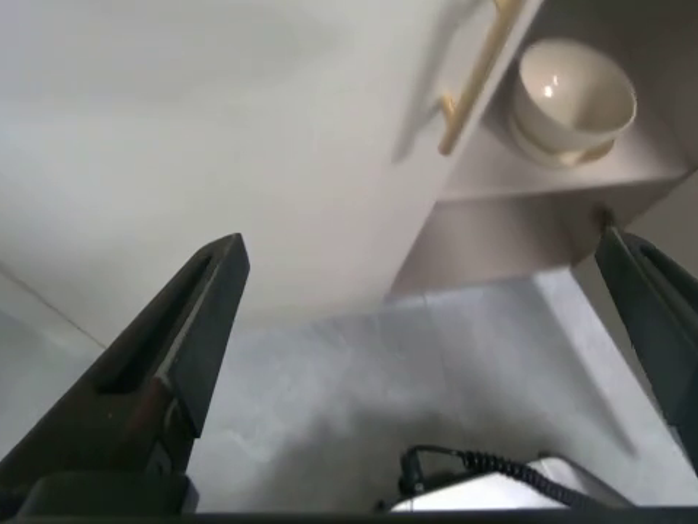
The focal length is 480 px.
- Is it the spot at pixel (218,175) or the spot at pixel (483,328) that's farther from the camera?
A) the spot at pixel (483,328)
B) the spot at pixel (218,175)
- A
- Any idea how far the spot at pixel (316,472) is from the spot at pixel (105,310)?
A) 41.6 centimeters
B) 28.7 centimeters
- A
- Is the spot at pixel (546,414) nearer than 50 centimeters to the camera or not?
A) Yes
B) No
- B
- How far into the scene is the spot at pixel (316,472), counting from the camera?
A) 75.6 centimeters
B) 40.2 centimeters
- A
